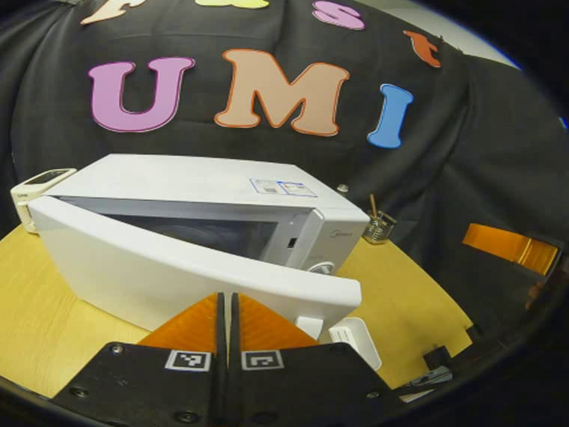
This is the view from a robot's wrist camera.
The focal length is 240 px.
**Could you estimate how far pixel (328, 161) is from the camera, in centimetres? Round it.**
68cm

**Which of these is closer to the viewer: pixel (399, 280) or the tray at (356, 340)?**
The tray at (356, 340)

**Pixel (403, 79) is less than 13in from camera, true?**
No

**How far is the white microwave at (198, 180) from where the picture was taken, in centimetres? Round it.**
28cm

